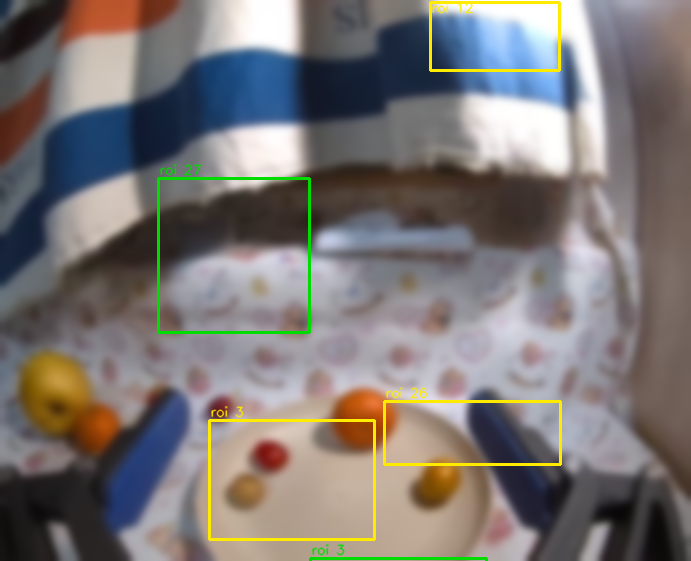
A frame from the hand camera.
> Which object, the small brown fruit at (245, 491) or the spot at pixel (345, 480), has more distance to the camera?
The spot at pixel (345, 480).
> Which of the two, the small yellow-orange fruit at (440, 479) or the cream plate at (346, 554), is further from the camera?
The small yellow-orange fruit.
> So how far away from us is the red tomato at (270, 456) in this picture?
21.8 cm.
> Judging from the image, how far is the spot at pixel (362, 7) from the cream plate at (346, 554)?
44.8 cm.
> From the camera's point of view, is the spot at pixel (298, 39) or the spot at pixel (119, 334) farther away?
The spot at pixel (119, 334).
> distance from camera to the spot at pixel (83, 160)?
18.9 cm.
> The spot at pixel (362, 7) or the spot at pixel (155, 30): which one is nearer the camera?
The spot at pixel (155, 30).
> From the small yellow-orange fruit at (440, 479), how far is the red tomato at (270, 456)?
12.2 cm.
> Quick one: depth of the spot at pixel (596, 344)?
28.6 cm.
